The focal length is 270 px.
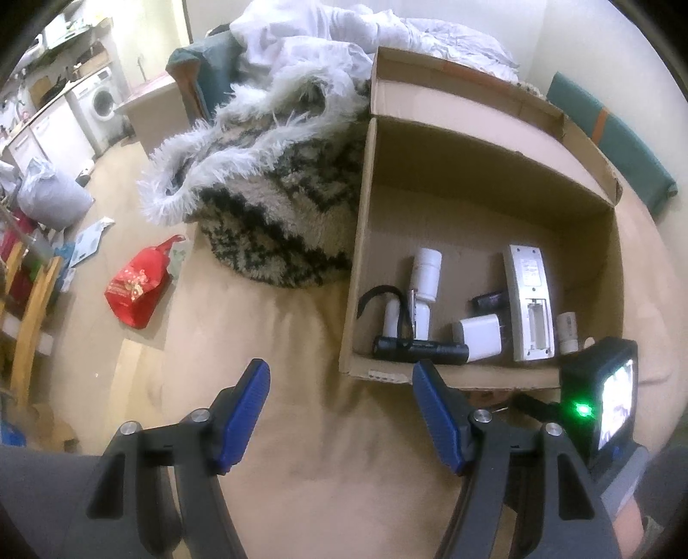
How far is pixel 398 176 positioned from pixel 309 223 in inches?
3.99

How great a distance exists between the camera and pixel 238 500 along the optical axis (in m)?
0.170

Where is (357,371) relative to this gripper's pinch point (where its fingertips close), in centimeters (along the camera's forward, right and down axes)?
(2.9, 1.0, 1.5)

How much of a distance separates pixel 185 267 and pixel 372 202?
23.9cm

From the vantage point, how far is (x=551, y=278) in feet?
0.830

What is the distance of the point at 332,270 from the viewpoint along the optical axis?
10.49 inches

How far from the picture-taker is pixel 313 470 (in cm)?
18.9

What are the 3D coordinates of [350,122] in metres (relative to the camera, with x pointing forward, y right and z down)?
(0.216, 0.008, -0.162)

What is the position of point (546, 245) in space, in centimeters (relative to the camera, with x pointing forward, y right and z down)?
(25.9, 25.9, -5.9)

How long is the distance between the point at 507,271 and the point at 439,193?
112 mm

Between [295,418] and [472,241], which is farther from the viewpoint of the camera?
[472,241]

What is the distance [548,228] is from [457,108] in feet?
0.637

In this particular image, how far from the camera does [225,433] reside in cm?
6.9

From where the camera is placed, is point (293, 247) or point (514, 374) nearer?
point (514, 374)

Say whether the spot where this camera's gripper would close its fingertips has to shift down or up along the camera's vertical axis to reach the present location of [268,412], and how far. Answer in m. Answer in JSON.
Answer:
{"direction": "down", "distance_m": 0.073}

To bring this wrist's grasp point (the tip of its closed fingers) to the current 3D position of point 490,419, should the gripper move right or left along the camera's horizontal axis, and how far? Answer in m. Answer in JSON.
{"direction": "right", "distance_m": 0.048}

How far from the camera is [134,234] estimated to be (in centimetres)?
94.5

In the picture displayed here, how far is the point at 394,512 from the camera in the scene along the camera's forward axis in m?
0.169

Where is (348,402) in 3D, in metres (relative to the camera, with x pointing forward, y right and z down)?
(0.219, 0.006, 0.097)

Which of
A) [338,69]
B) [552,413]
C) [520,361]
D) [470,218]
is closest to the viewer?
[552,413]

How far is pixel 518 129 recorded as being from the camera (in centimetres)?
20.8

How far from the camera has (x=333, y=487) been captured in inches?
7.17

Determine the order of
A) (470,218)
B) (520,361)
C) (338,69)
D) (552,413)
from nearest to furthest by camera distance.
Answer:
(552,413) < (338,69) < (520,361) < (470,218)

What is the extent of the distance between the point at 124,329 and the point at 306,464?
93.2 cm

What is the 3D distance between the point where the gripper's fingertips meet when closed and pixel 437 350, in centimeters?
11.7

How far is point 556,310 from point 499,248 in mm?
112

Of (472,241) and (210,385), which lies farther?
(472,241)
